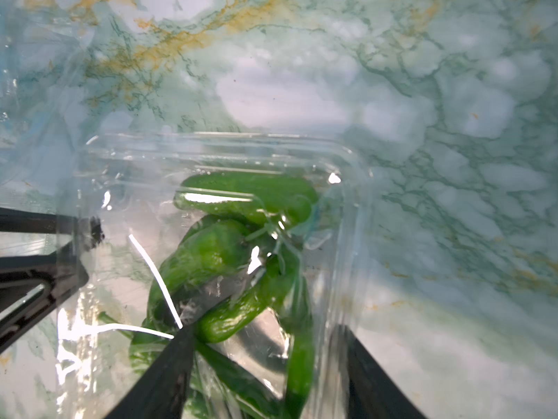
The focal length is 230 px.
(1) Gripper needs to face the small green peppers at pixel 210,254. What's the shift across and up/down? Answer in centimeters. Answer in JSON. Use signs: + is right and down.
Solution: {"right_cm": -2.5, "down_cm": -1.2}
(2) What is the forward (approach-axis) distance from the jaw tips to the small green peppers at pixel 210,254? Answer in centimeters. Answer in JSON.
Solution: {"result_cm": 3.6}
